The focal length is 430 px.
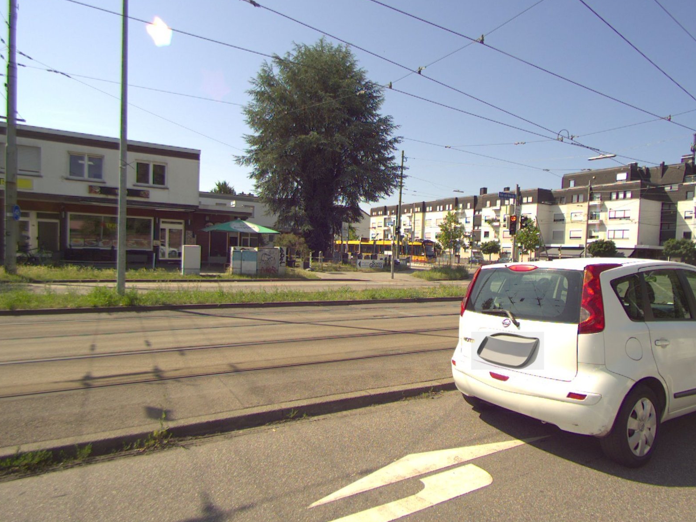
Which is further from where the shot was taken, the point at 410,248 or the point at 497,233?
the point at 497,233

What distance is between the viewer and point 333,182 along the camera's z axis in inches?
1454

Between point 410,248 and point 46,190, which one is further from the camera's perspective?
point 410,248

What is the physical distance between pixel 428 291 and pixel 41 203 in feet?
74.6

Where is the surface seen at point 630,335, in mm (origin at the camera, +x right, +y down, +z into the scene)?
(2136, 542, 3264)

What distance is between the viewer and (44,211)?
25446 mm

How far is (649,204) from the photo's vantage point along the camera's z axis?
63.4 meters

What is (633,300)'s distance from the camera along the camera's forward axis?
341cm

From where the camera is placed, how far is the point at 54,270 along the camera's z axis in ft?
59.3

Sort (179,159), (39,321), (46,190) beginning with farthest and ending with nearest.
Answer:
(179,159), (46,190), (39,321)

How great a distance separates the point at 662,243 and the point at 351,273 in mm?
53308

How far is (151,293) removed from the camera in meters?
10.4

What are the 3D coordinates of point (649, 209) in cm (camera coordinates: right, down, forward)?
(4421, -726, 6345)

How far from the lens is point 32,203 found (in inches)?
960

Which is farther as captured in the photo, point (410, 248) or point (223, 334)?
point (410, 248)

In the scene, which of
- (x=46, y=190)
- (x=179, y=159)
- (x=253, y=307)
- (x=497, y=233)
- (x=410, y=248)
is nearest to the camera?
(x=253, y=307)

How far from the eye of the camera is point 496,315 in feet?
12.4

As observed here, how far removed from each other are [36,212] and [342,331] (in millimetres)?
25116

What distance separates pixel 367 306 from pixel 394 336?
3658 millimetres

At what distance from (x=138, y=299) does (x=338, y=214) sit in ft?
94.1

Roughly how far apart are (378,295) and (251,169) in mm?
29045

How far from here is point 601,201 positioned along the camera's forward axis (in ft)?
215

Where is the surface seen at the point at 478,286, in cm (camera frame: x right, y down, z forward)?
(126, 23, 417)
